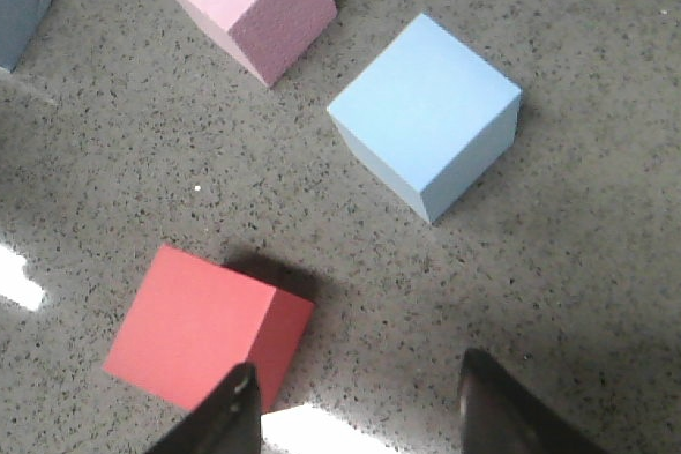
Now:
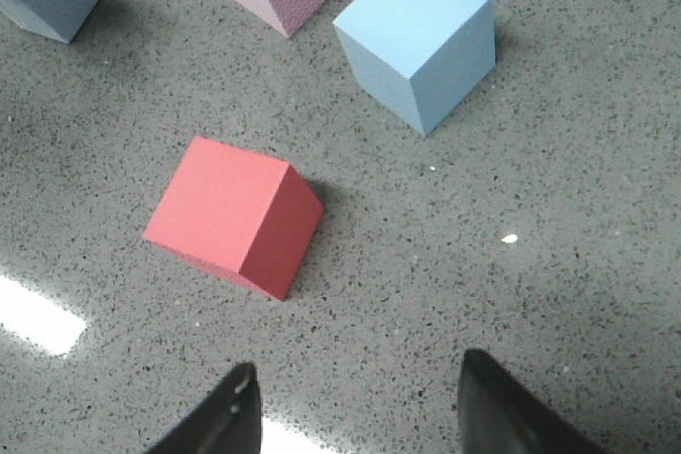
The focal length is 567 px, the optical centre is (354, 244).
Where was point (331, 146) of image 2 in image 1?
[322, 227]
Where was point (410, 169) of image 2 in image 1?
[413, 263]
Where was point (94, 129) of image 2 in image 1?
[40, 187]
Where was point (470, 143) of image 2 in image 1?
[483, 237]
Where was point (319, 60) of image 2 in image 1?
[306, 118]
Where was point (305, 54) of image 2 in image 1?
[289, 110]
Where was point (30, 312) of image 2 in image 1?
out of view
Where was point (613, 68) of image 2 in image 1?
[651, 156]
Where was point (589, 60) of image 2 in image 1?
[622, 143]
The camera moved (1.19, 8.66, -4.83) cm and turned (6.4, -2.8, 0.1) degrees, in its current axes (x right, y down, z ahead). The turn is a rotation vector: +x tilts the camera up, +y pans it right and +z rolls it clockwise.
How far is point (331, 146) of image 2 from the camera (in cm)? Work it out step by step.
Same point in image 1: (322, 227)
Lens distortion: small
Without the rotation = (322, 227) rotated by (-6.4, 2.8, -0.1) degrees = (350, 290)
Parallax in y = 290 - 146 = 144 px
Pixels from centre = 290 - 244 = 46 px
Depth = (focal length * move down - pixels from centre * move ahead) / parallax = (567 * 8.66 - 46 * (-4.83)) / 144 = (4910.22 - (-222.18)) / 144 = 5132.4 / 144 = 35.6 cm
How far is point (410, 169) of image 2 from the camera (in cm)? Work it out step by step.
Same point in image 1: (413, 263)
Lens distortion: small
Without the rotation = (413, 263) rotated by (-6.4, 2.8, -0.1) degrees = (442, 327)
Parallax in y = 327 - 169 = 158 px
Pixels from centre = 327 - 244 = 83 px
Depth = (focal length * move down - pixels from centre * move ahead) / parallax = (567 * 8.66 - 83 * (-4.83)) / 158 = (4910.22 - (-400.89)) / 158 = 5311.11 / 158 = 33.6 cm
